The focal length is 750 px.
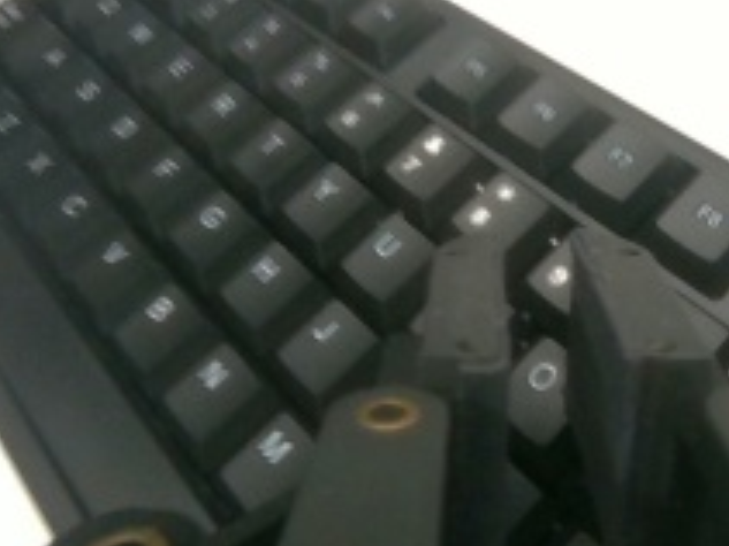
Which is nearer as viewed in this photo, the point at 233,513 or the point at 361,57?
the point at 233,513

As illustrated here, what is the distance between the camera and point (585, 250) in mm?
90

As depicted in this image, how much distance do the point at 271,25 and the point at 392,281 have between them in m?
0.078

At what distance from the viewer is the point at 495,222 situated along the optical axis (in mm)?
132

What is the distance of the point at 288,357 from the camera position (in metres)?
0.132

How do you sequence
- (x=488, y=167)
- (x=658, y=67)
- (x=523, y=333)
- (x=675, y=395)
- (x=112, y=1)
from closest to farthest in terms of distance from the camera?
(x=675, y=395)
(x=523, y=333)
(x=488, y=167)
(x=658, y=67)
(x=112, y=1)

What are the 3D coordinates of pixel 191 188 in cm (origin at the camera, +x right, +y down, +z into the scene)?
(-3.5, -1.8, 16.0)

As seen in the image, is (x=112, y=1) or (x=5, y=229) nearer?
(x=5, y=229)

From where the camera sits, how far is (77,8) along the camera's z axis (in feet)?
0.668

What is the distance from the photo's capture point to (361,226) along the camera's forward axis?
14.4 centimetres

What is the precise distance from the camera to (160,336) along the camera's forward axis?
0.143 m

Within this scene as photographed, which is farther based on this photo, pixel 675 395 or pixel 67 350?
pixel 67 350

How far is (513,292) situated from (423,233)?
24mm

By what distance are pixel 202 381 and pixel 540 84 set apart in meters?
0.084

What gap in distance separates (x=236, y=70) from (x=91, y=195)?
42 mm

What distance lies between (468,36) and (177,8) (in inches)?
3.00

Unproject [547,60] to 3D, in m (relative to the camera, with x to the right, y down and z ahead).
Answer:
(0.038, -0.044, 0.149)

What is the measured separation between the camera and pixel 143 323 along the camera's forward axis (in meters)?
0.146

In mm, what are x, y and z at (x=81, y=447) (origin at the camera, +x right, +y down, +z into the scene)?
(-48, 30, 140)

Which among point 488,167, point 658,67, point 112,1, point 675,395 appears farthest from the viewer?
point 112,1

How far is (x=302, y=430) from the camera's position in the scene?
0.412 feet

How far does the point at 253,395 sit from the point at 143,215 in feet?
0.169

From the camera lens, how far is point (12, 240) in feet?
0.560
